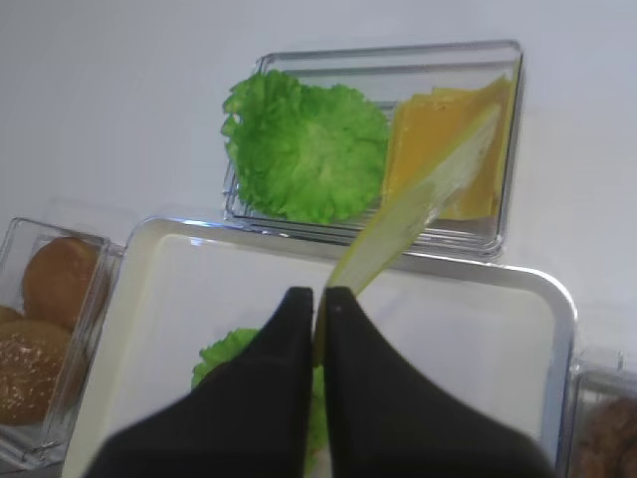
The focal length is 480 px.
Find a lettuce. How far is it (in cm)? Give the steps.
Pixel: (306, 146)
Opposite edges: (222, 132), (385, 167)
Size in pixels = √((385 − 222)² + (167 − 132)²) = 167 px
Actual size ≈ 12.0 cm
Distance from the camera = focal length × actual size / size in pixels = 480 × 12.0 / 167 = 34.5 cm
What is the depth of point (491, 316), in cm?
32.7
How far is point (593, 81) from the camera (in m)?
0.341
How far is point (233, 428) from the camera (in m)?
0.058
